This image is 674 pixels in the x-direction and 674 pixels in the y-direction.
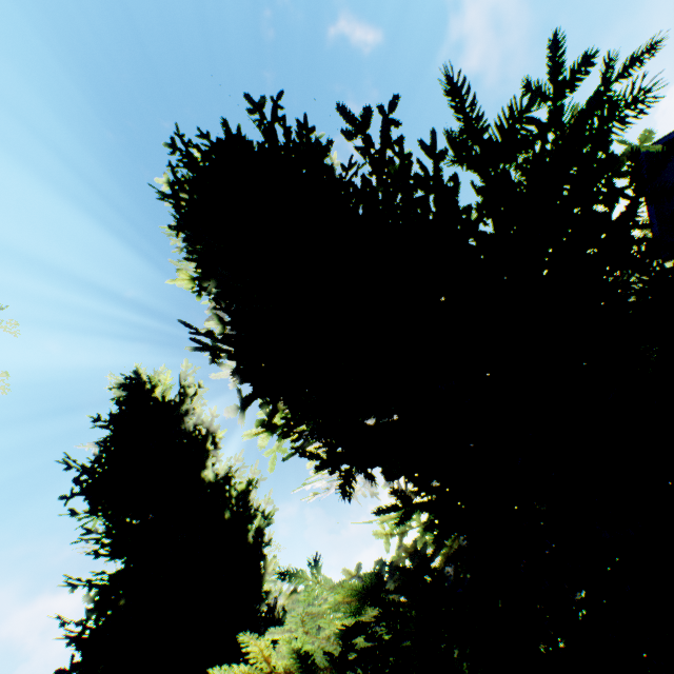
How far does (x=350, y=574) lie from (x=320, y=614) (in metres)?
1.25

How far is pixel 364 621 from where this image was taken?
170 cm

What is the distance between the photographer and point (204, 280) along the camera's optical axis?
15.2ft

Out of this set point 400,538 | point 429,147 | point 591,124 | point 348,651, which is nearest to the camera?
point 591,124

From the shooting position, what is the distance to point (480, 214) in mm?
2387

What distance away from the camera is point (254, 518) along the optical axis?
22.1 feet

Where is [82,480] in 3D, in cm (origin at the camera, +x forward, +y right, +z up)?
(734, -554, -313)

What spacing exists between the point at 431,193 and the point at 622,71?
1.91 meters

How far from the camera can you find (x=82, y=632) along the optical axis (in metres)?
5.35

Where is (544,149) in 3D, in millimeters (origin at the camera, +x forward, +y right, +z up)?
(2305, 1422, 1286)

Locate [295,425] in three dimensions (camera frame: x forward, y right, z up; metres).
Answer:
(3.69, -0.46, -0.97)

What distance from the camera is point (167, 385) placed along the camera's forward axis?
379 inches

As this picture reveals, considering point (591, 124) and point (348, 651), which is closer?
point (591, 124)

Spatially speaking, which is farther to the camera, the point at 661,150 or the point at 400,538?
the point at 400,538

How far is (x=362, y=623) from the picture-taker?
67.1 inches

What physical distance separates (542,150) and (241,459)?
27.9 ft

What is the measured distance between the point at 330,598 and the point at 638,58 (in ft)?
26.0

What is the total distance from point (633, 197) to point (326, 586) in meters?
2.85

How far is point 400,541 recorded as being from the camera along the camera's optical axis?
4312 mm

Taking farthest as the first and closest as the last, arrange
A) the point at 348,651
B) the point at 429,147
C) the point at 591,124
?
the point at 429,147 > the point at 348,651 > the point at 591,124

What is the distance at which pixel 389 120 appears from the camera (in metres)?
3.54

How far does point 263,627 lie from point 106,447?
15.8ft

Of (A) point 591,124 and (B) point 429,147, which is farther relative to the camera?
(B) point 429,147
